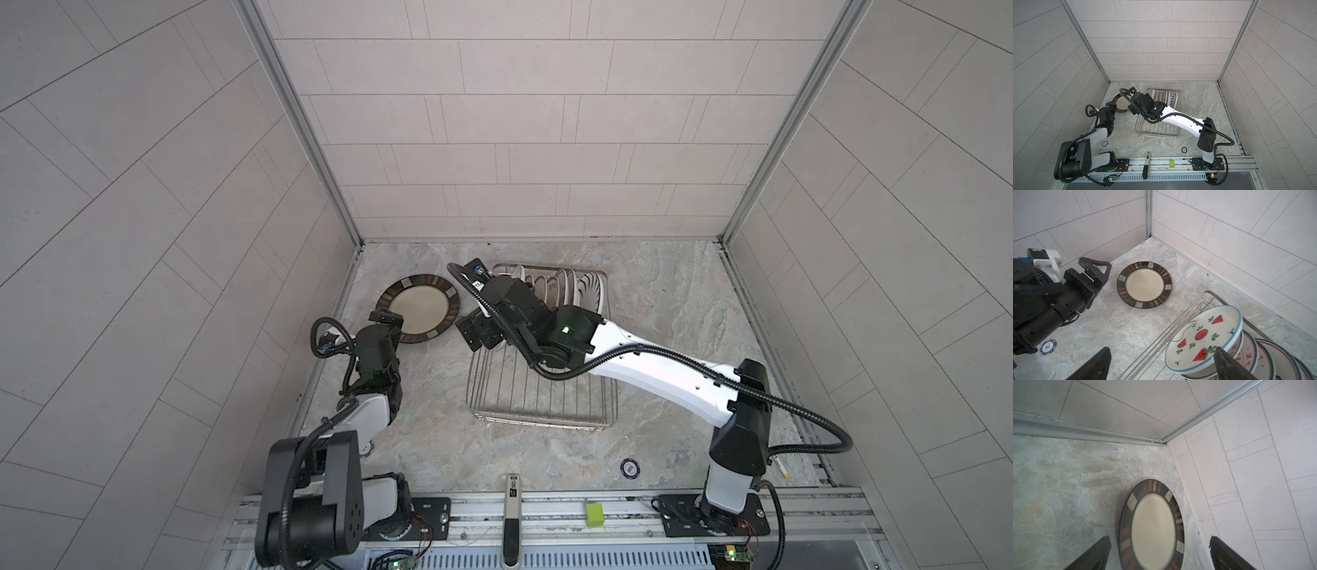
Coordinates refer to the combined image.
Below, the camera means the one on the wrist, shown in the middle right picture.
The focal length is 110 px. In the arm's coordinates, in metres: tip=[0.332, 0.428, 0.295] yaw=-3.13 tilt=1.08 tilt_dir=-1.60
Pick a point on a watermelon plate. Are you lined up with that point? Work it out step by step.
Watermelon plate: pixel (1203, 336)
Where the gripper would land if lowered straight down: (1153, 366)
Error right in the image ≈ 0.107 m
Error up in the image ≈ 0.048 m
Image right, in the arm's axes = (cos(yaw), sin(yaw)) = (cos(-3.13), sin(-3.13)) = (-1.000, -0.012)
Image up, in the arm's axes = (-sin(yaw), cos(yaw)) = (0.012, -1.000)
Move = error right × image right + error up × image up = 0.107 × (-1.000, -0.012) + 0.048 × (0.012, -1.000) = (-0.106, -0.049) m
Target = tip + move = (0.332, 0.428) + (-0.106, -0.049) = (0.226, 0.379) m
Length of the move = √((-0.106)² + (-0.049)²) = 0.117 m
Lined up (within 0.02 m)? 0.117 ≥ 0.02, so no
